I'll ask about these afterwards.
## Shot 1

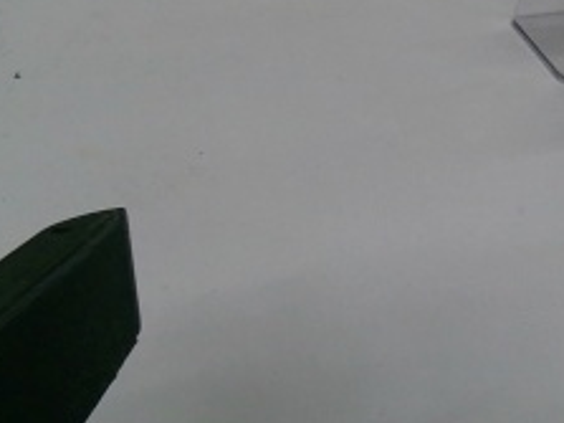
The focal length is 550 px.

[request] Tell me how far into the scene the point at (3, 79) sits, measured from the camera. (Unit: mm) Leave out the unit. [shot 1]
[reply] 258
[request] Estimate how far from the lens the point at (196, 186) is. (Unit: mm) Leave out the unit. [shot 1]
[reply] 222
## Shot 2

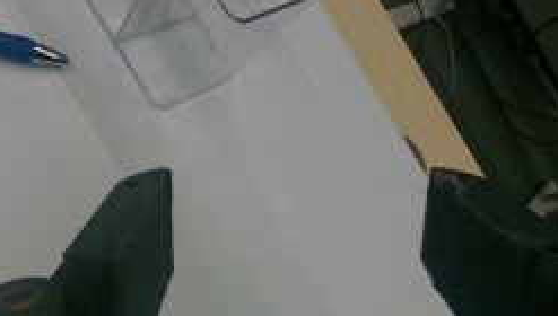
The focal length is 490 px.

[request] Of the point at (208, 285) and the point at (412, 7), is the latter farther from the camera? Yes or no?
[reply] Yes.
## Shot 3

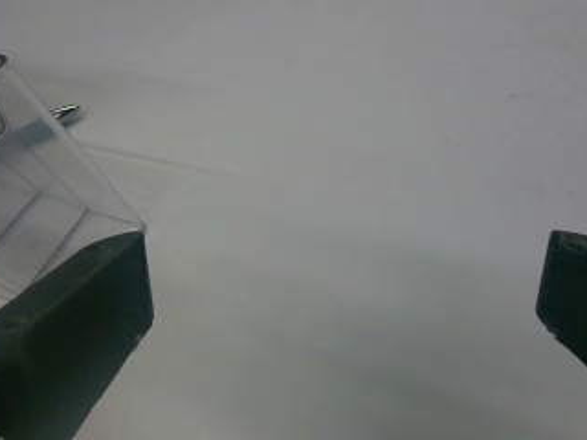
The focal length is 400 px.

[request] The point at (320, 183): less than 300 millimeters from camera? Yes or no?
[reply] Yes.
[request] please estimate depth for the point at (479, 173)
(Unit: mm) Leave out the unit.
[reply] 199
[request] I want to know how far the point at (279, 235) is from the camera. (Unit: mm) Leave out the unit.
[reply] 199
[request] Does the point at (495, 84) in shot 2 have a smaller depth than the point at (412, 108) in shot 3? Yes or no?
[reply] No.
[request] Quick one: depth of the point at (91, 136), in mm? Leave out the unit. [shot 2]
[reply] 230
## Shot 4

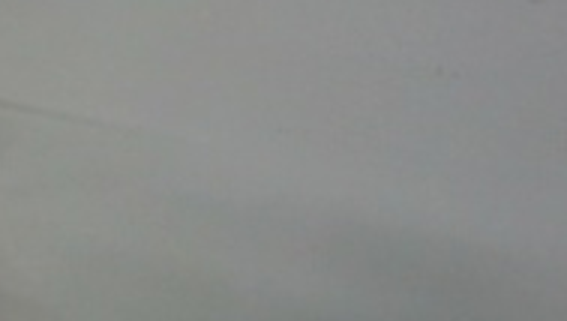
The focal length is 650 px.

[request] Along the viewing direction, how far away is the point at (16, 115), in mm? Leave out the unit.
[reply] 237
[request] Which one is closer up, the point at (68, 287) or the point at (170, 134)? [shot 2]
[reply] point at (68, 287)
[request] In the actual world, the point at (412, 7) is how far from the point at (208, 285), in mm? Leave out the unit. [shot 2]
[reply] 1594
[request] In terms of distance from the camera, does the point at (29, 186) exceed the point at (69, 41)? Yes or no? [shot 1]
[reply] No.
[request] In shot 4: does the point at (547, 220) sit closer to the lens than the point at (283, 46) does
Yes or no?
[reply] Yes.
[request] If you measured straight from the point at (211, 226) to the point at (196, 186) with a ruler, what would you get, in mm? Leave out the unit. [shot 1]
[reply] 21
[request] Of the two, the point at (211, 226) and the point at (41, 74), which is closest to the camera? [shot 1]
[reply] point at (211, 226)
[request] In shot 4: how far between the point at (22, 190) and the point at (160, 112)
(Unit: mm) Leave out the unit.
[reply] 56
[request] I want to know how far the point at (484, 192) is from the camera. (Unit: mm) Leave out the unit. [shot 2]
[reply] 91
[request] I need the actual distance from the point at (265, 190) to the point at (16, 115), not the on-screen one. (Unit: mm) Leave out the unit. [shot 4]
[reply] 102
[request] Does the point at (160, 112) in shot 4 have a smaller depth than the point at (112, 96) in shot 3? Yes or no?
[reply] Yes.
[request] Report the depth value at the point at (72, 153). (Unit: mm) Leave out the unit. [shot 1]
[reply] 232
